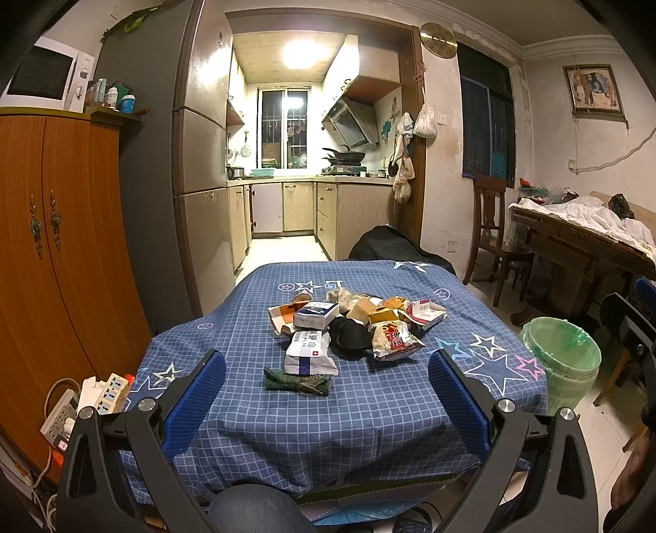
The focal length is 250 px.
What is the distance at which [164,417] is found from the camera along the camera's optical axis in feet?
0.202

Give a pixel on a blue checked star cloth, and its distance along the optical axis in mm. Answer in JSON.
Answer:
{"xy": [369, 402], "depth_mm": 290}

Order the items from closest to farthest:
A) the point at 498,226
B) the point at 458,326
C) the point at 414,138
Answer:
1. the point at 458,326
2. the point at 414,138
3. the point at 498,226

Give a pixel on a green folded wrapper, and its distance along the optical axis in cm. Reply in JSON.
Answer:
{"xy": [297, 382], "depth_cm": 30.8}

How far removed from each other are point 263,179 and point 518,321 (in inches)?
120.75

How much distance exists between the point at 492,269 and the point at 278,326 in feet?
6.957

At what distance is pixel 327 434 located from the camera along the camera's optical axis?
247 millimetres

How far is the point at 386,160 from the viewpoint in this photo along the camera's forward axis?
6.834ft

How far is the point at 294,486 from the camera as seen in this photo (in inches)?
9.47

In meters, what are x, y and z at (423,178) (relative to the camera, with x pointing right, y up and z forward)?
(0.659, 0.688, 1.547)

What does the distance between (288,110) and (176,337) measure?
12.084 feet

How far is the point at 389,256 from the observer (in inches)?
59.41

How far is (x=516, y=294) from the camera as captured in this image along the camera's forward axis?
64.85 inches

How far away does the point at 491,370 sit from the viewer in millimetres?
317

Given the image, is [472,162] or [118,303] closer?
[118,303]

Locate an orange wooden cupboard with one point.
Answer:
[61, 267]

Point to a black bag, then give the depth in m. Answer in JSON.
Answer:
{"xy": [393, 245], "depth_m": 1.604}

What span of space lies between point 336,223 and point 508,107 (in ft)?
6.780

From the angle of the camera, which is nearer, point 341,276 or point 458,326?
point 458,326

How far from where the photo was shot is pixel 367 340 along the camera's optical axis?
0.369 meters

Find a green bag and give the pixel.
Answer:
[559, 361]

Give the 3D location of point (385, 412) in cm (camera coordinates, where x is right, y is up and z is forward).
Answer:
(7.1, -16.3, 27.1)

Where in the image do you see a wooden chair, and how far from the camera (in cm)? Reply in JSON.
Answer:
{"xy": [492, 229], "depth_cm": 173.0}
